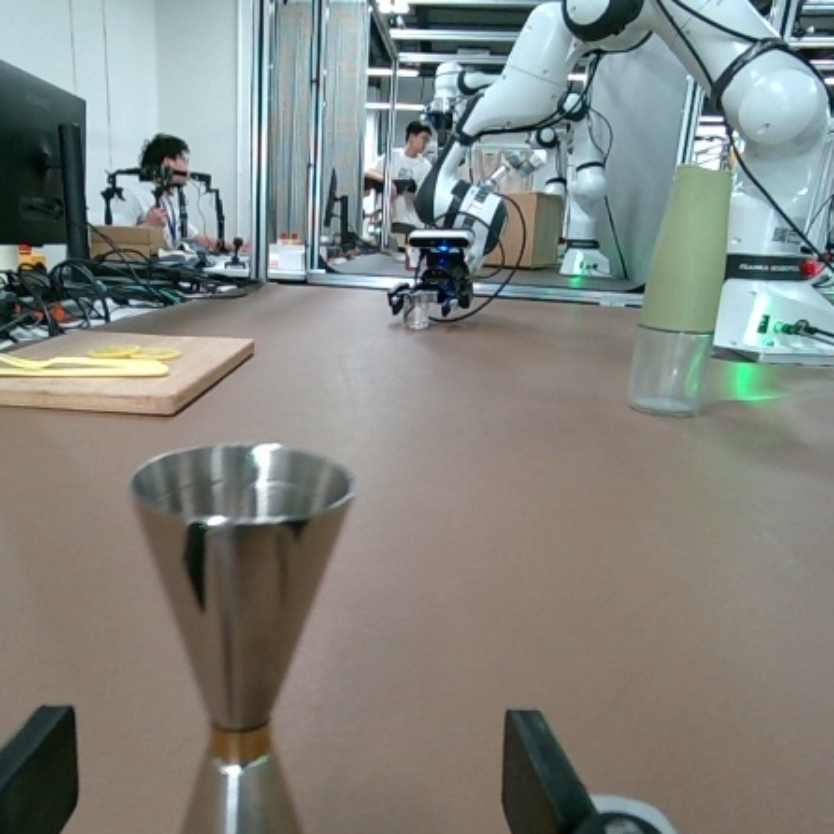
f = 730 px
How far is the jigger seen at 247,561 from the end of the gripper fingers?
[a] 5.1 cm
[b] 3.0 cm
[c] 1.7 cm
[a]
